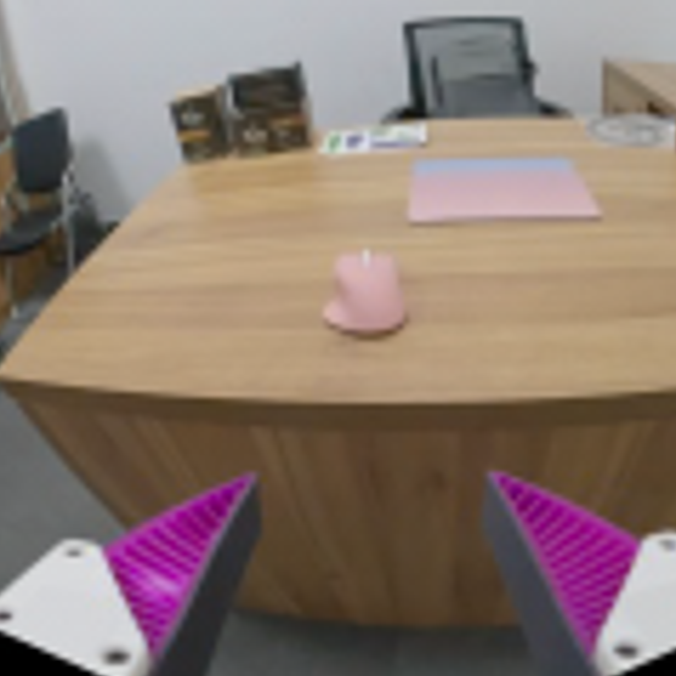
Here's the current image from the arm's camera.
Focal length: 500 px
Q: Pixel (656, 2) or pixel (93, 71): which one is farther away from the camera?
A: Pixel (93, 71)
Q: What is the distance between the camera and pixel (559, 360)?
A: Approx. 405 mm
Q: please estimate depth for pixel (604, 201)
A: Approx. 599 mm
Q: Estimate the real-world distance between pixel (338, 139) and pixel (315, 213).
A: Approx. 327 mm
